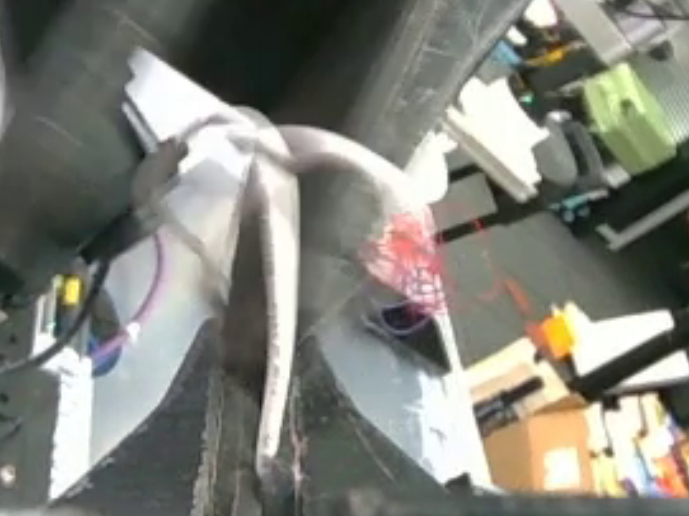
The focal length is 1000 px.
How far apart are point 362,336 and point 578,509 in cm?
86.2

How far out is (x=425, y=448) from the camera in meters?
0.874

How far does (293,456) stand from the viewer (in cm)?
9.2

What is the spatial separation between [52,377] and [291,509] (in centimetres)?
51.3

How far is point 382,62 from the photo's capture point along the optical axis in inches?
4.70

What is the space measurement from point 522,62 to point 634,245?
400.6 cm

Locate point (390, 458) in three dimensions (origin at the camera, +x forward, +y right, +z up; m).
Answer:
(0.092, 0.004, -0.018)

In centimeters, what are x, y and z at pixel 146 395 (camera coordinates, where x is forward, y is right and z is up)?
(62.3, -12.5, -8.6)

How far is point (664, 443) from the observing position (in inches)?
99.01

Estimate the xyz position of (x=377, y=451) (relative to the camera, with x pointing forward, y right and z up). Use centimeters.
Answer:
(9.4, 0.3, -1.8)

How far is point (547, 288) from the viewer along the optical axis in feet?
13.908

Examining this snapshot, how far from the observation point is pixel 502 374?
283.1 cm

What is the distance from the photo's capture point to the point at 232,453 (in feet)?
0.303

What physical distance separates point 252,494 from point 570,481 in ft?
8.070

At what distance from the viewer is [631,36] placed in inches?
39.95

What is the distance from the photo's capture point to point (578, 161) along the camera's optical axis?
1881 mm
